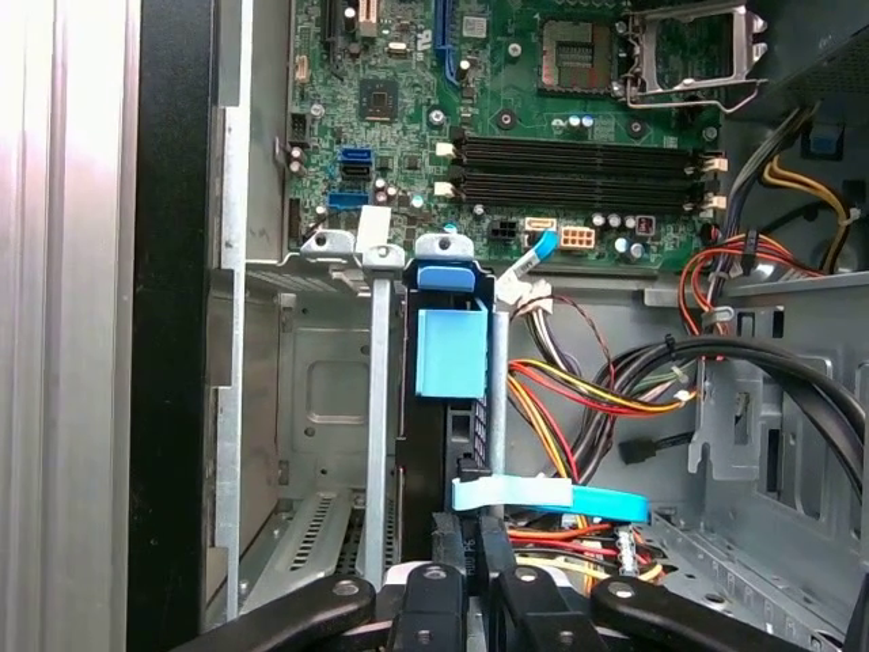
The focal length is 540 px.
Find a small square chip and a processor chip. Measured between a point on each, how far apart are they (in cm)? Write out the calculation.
Small square chip: at (378, 94), depth ≈ 29.6 cm
Processor chip: at (575, 48), depth ≈ 30.4 cm
Offset across the image ≈ 11.5 cm
Depth offset = 30.4 - 29.6 = 0.8 cm
Distance = √(offset across the image² + depth offset²) = √(11.5² + 0.8²) = 11.5 cm
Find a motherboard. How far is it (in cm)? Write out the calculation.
Pixel: (478, 118)
Edge pixels: (290, 129), (717, 139)
Size in the image = √((717 - 290)² + (139 - 129)²) = 427 px
True size ≈ 24.3 cm
Depth = focal length × true size / size in the image = 540 × 24.3 / 427 = 30.7 cm
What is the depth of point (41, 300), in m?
0.307
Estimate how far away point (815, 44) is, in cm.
25.0
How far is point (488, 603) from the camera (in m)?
0.121
